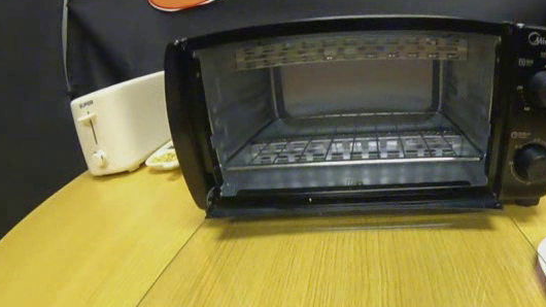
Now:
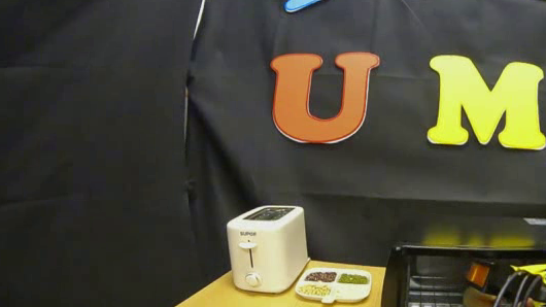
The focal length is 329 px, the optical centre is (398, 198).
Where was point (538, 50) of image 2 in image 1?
out of view
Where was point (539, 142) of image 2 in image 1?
out of view
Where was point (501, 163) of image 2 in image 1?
out of view
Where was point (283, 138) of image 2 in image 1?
[157, 12]
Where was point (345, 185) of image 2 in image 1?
hidden
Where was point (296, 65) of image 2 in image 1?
out of view
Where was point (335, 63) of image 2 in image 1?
out of view
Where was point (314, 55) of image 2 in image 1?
out of view
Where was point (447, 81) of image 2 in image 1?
out of view
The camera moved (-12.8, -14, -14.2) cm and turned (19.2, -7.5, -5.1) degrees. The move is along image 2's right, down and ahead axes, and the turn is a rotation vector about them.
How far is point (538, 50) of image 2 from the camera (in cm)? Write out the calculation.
Same point in image 1: out of view, so can't triangulate
Depth: about 79.2 cm
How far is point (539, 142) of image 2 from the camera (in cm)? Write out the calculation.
Same point in image 1: out of view, so can't triangulate
Depth: about 82.0 cm
